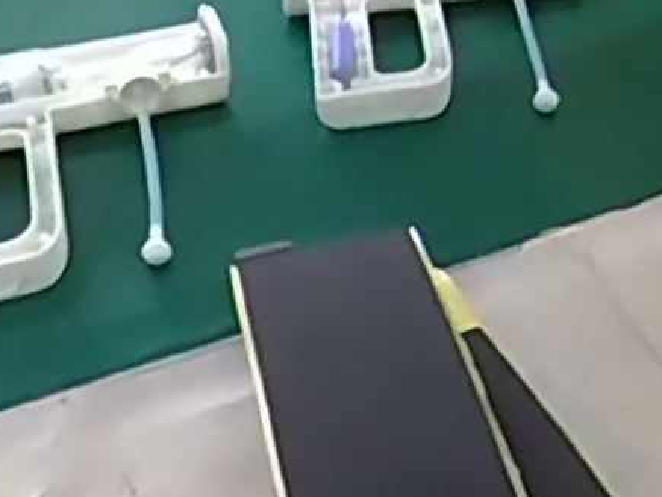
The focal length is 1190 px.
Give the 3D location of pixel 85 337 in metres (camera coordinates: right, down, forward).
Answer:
(-0.127, 0.045, 0.624)

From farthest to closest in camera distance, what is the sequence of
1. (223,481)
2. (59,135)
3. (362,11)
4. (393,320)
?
(362,11), (59,135), (393,320), (223,481)

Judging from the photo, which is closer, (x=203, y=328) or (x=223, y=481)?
(x=223, y=481)

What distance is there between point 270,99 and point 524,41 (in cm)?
16.7

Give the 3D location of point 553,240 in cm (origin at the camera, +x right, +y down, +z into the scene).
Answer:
(11.6, -0.4, 61.9)

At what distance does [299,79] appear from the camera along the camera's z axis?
0.765m

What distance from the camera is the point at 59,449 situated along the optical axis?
1.740 ft

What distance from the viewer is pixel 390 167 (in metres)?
0.747

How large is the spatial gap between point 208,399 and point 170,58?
0.877ft

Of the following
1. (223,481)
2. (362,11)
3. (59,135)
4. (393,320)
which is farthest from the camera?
(362,11)

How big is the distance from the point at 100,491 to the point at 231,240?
183 millimetres

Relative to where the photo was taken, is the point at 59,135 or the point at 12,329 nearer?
the point at 12,329

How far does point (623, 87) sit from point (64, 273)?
1.412 feet

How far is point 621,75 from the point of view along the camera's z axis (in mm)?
844

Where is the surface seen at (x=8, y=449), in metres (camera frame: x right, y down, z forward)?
(-0.141, 0.087, 0.532)

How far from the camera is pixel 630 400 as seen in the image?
0.540m

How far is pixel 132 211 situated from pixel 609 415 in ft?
0.916

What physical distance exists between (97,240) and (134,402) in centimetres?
12.4

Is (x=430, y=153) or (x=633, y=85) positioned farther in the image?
(x=633, y=85)

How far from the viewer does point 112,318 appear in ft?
2.058

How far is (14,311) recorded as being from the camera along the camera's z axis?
633mm

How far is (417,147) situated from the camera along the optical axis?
2.467ft

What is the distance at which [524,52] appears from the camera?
0.745 m
